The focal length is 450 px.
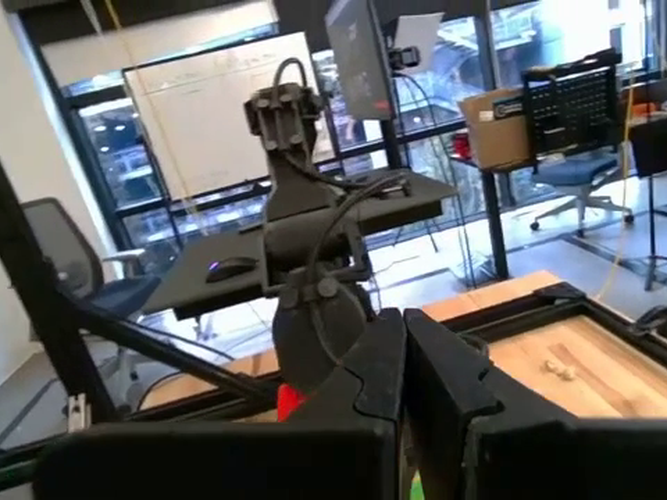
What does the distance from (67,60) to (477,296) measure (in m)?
3.474

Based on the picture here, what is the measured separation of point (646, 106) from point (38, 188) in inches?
151.96

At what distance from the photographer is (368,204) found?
111.1cm

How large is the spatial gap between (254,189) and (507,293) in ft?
8.557

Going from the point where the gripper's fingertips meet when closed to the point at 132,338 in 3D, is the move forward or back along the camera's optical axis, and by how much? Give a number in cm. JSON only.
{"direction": "forward", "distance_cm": 50.9}

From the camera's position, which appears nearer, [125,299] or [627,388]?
[627,388]

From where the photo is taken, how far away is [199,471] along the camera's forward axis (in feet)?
0.120

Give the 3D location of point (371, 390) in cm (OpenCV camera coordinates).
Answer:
(0.6, 2.1, 6.6)

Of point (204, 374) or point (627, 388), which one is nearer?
point (627, 388)

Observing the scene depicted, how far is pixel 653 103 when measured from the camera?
2.488m

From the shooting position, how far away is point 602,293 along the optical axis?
2341 millimetres

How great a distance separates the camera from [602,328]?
2.056 feet

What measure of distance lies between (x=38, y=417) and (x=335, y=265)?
2865mm

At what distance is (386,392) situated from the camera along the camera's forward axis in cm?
6.6

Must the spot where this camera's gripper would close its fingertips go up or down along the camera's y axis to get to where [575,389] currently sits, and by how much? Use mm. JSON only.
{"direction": "down", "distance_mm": 153}

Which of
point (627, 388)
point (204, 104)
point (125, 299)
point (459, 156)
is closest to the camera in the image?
point (627, 388)

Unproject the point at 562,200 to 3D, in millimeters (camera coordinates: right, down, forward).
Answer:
(1836, -397, 3469)

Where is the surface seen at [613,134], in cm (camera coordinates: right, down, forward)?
(141.6, -58.7, 216.0)

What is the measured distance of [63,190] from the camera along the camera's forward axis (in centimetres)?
321.3

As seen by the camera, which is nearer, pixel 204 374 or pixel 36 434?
pixel 204 374

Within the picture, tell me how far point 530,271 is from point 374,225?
2.117m

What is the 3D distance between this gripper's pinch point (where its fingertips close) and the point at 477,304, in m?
0.733

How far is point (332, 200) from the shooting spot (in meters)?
0.394

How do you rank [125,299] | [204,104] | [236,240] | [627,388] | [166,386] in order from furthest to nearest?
[204,104]
[125,299]
[236,240]
[166,386]
[627,388]

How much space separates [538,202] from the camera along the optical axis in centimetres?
355.2

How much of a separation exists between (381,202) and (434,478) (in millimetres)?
1051

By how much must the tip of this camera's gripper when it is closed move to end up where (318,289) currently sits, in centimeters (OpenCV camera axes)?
(-2.7, 0.6, 17.7)
